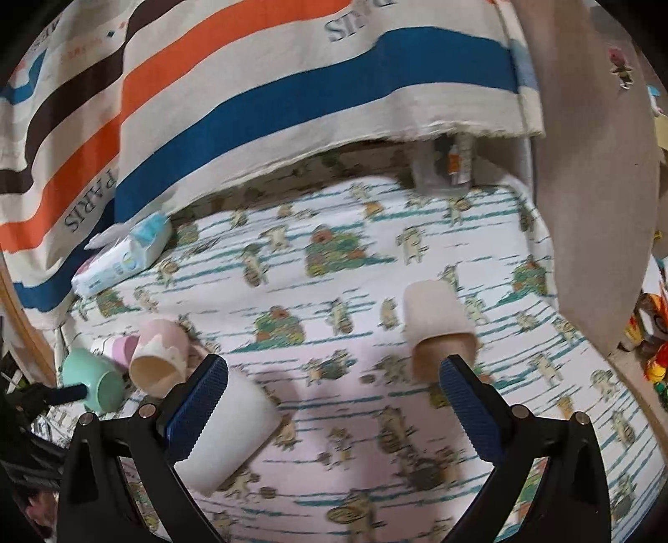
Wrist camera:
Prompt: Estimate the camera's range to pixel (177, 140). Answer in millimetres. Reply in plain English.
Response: Approximately 269 millimetres.

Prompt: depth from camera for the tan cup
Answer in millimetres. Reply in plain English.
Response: It's roughly 224 millimetres from the lens.

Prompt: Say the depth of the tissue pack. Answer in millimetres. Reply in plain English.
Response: The camera is 273 millimetres from the tissue pack.

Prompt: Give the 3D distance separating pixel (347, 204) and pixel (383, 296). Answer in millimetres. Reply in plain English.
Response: roughly 131 millimetres

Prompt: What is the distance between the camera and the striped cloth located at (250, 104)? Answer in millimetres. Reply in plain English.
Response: Its depth is about 238 millimetres.

